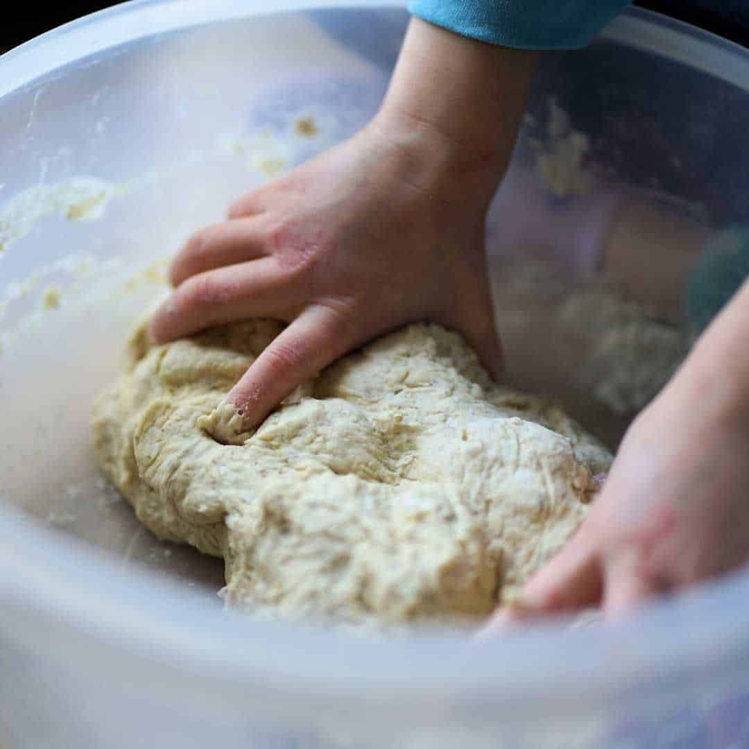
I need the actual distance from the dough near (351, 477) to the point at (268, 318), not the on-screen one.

115 mm

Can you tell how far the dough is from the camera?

577 mm

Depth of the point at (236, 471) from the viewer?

596 mm

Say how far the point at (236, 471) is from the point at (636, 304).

290 mm

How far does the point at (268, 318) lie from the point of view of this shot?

663 mm

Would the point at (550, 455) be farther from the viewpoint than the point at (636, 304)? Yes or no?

No

